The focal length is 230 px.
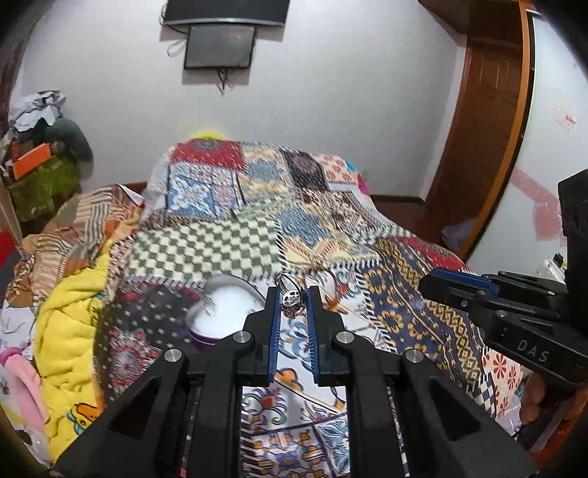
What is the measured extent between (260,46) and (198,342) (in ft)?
4.905

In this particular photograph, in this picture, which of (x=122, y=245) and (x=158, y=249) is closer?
(x=158, y=249)

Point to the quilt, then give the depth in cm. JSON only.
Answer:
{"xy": [404, 294], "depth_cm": 32.4}

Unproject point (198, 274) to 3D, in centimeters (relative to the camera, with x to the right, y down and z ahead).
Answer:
(-13.9, 5.4, 30.3)

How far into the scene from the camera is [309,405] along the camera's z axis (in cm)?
18.2

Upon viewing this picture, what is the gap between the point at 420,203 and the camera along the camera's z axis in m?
2.193

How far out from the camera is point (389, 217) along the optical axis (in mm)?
1894

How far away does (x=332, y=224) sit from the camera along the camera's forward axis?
20.51 inches

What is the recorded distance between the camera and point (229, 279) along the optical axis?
0.919 feet

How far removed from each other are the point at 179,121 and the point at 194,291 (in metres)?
1.310

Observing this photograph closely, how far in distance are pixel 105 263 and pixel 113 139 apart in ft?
3.916

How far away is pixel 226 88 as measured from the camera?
3.662 ft

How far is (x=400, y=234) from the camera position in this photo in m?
0.577

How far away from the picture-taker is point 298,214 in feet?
1.437

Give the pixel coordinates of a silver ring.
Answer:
(290, 296)

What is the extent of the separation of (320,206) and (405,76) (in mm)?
1578

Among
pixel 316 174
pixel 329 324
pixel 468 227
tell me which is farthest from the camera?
pixel 468 227

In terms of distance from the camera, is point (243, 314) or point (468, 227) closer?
point (243, 314)

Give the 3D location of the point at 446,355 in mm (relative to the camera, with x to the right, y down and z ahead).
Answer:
(188, 147, 205)
